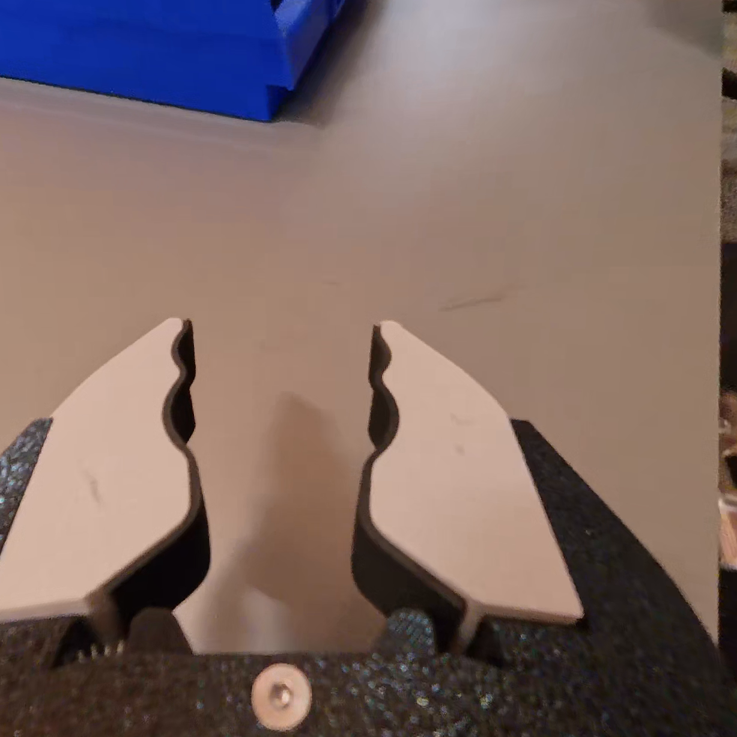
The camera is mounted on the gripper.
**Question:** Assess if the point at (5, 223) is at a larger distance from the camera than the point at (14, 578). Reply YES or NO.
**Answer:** YES

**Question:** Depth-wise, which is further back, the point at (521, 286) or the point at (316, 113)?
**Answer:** the point at (316, 113)

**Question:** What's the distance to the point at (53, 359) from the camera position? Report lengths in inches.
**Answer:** 7.8 inches

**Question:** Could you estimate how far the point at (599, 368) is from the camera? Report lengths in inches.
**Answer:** 8.3 inches

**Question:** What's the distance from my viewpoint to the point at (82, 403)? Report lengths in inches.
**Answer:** 3.4 inches

